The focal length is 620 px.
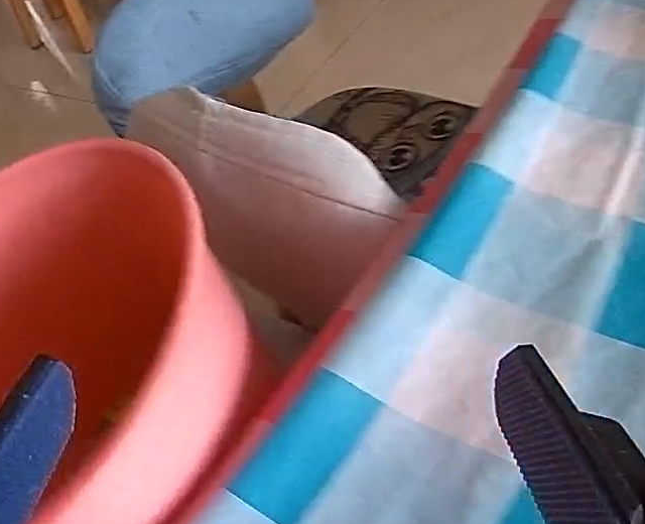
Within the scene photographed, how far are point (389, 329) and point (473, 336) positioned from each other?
0.104ft

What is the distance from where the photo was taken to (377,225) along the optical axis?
0.280 metres

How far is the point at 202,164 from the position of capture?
0.342 metres

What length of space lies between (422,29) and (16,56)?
1.399 m

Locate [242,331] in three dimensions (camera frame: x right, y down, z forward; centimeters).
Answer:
(-3.4, 2.9, 25.9)

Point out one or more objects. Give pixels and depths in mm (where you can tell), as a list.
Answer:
- tabletop (644, 243): 226 mm
- pink bin (60, 343)

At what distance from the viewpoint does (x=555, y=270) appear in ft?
0.762

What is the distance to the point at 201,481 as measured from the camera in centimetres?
22.1

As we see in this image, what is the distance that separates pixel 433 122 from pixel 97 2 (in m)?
1.524

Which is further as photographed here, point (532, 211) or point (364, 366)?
point (532, 211)

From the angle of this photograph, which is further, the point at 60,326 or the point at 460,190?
the point at 60,326

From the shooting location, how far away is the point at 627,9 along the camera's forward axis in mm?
321

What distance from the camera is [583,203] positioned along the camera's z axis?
248mm

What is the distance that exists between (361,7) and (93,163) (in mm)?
1180

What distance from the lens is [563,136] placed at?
0.273m

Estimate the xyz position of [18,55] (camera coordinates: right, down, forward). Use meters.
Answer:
(-1.025, -0.680, 1.821)

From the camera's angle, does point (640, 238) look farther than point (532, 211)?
No

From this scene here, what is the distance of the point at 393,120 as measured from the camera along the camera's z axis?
61.6cm
